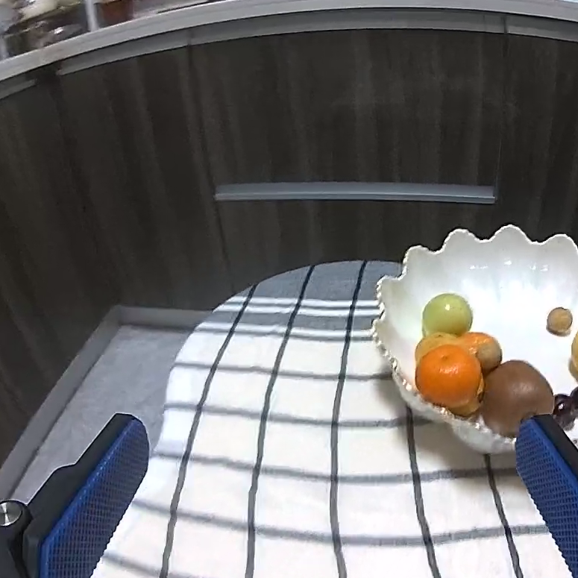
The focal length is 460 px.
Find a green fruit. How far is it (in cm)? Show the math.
Location: (447, 314)
Opposite edges: (422, 315), (472, 314)
Size in pixels = √((472 - 422)² + (315 - 314)²) = 50 px
Actual size ≈ 4.7 cm
Distance from the camera = focal length · actual size / size in pixels = 460 · 4.7 / 50 = 43.2 cm
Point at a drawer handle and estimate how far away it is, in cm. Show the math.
Location: (356, 193)
Opposite edges: (215, 191), (495, 193)
Size in pixels = √((495 - 215)² + (193 - 191)²) = 280 px
Actual size ≈ 58.8 cm
Distance from the camera = focal length · actual size / size in pixels = 460 · 58.8 / 280 = 96.6 cm
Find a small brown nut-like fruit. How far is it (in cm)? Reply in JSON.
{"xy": [559, 321], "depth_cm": 41.9}
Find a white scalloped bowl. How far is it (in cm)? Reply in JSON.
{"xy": [517, 275], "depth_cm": 47.1}
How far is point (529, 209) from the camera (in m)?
0.872
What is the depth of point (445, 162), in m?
0.851
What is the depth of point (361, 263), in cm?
57.5
